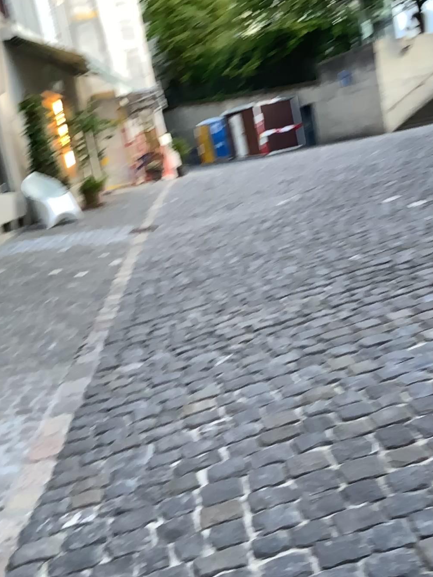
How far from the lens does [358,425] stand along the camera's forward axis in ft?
8.43

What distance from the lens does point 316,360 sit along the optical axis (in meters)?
3.24

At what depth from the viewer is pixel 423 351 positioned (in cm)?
304

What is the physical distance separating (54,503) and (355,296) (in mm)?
2133

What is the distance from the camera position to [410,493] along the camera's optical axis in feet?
6.89

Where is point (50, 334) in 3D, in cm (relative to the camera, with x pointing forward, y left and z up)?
(469, 111, -31)

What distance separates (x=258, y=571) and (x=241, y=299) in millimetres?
2702

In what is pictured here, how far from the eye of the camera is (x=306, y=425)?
8.76 feet

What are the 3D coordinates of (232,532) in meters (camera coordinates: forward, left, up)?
(2.15, -0.05, -0.75)

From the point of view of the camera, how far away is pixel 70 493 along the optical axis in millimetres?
2638

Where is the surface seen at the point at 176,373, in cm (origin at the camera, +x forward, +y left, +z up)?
(353, 20, -43)

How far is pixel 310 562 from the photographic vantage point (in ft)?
6.35

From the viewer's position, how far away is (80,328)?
473cm

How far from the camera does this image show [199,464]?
2597mm
